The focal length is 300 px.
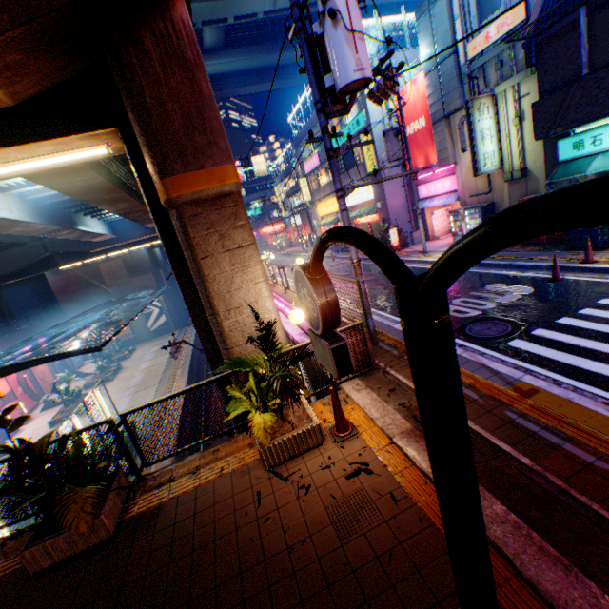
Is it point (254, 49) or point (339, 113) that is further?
point (254, 49)

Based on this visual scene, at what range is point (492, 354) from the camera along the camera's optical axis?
6879 mm

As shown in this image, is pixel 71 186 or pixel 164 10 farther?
pixel 71 186

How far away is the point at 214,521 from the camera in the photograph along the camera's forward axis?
4199 mm

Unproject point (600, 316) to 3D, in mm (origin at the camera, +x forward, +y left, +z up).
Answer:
(7141, -6951, -279)

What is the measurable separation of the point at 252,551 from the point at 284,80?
55.0 m

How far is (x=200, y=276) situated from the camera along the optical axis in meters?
6.07

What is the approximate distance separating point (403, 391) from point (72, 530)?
5615 mm

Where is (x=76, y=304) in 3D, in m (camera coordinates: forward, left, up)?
(41.34, 30.94, 0.06)

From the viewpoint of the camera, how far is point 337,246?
1270 inches

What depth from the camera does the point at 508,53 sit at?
514 inches

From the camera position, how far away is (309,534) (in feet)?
12.0

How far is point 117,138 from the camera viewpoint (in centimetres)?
633

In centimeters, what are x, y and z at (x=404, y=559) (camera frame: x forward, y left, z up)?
(314, -103, -262)

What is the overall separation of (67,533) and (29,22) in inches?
278

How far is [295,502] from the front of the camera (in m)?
4.13

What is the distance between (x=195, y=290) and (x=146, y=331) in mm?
43182

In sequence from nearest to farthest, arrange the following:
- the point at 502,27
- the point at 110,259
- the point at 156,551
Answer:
the point at 156,551 → the point at 502,27 → the point at 110,259

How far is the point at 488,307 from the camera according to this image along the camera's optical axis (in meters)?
9.27

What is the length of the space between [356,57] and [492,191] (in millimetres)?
13187

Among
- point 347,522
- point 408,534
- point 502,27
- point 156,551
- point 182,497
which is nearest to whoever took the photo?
point 408,534

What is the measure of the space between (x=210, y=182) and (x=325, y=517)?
568 centimetres

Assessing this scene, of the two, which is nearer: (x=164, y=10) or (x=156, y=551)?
(x=156, y=551)
